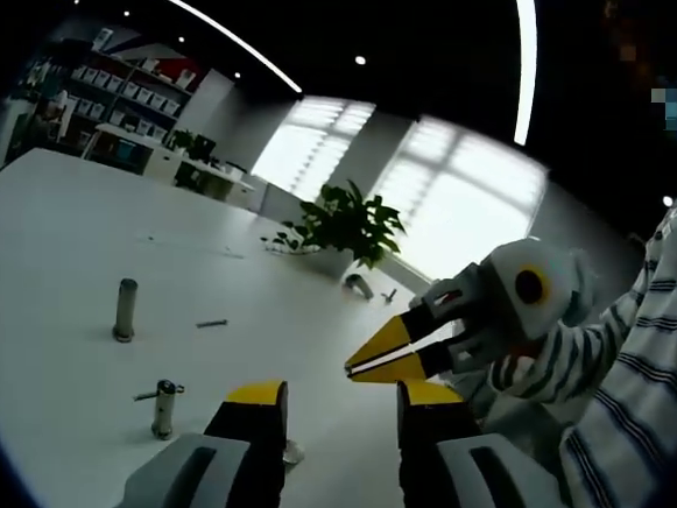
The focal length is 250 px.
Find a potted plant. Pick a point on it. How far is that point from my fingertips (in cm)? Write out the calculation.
Where the fingertips would meet: pixel (345, 391), depth ~ 11.6 cm
Potted plant: pixel (348, 228), depth ~ 90.5 cm
Ahead = object depth - fingertip depth = 90.5 - 11.6 = 78.9 cm
Right of the fingertips ~ 3.7 cm
Down from the fingertips ~ -23.1 cm
Straight-line distance = sqrt(ahead**2 + right**2 + down**2) = sqrt(78.9**2 + 3.7**2 + (-23.1)**2) = 82.3 cm
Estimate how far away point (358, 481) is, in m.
0.185
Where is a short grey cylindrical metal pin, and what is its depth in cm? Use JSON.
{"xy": [128, 301], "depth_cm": 16.6}
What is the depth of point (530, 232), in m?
1.947
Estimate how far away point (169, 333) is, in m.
0.232
